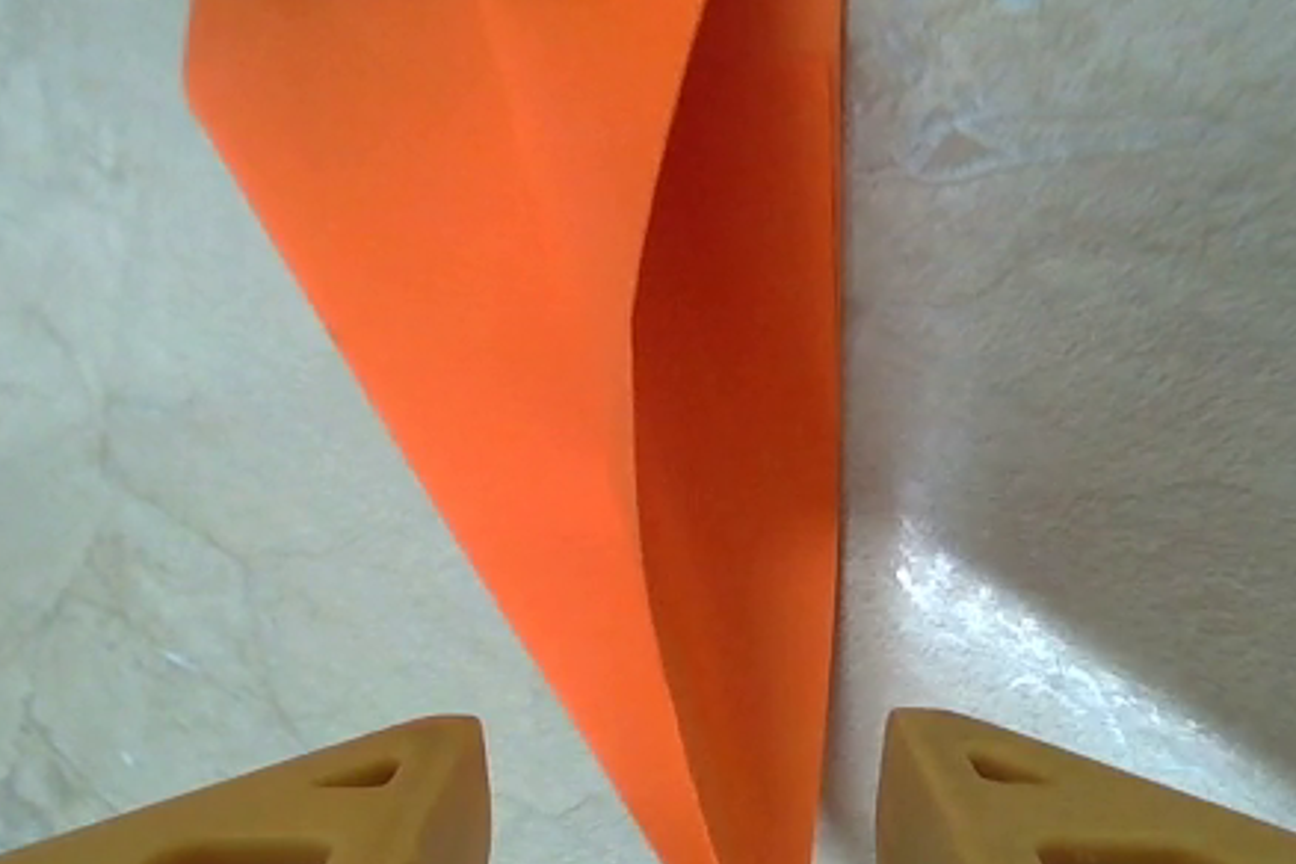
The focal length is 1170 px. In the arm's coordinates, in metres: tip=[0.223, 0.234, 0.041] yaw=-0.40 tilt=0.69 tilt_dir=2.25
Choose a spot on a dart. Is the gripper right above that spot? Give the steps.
Dart: pixel (540, 235)
Where the gripper would land: (877, 632)
Offset right in the picture ≈ -0.041 m
Offset up in the picture ≈ 0.039 m
Picture right, in the arm's axes = (cos(yaw), sin(yaw)) = (cos(-0.40), sin(-0.40)) = (0.921, -0.389)
Picture up, in the arm's axes = (-sin(yaw), cos(yaw)) = (0.389, 0.921)
Move = offset right × picture right + offset up × picture up = -0.041 × (0.921, -0.389) + 0.039 × (0.389, 0.921) = (-0.023, 0.052) m
New position = tip + move = (0.223, 0.234) + (-0.023, 0.052) = (0.200, 0.286) m
Distance to move = √((-0.023)² + 0.052²) = 0.057 m
Lined up (within 0.02 m)? 0.057 ≥ 0.02, so no
